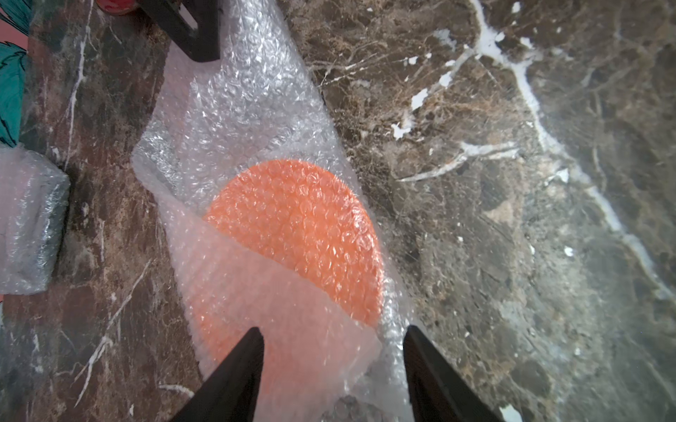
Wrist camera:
the orange dinner plate seen at [300, 226], width
Answer: About 6.3 cm across.
How long is the orange dinner plate seen at [300, 226], as best you can tell?
Answer: Estimated 11.9 cm.
camera to the orange dinner plate seen at [300, 226] distance pls
Answer: That's 15.8 cm.
